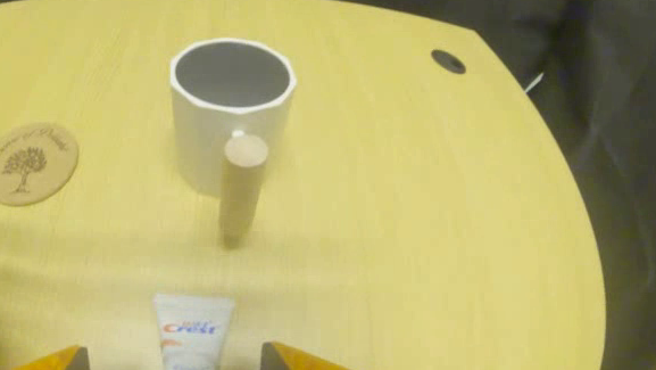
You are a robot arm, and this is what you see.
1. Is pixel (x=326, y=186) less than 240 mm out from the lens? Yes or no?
no
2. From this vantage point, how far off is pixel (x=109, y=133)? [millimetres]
268 mm
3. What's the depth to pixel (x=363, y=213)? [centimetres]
29.6 cm
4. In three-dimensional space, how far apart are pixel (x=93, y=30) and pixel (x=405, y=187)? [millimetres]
401 mm
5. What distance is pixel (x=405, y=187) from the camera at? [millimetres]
324 mm
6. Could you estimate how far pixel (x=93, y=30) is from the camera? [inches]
13.5 in
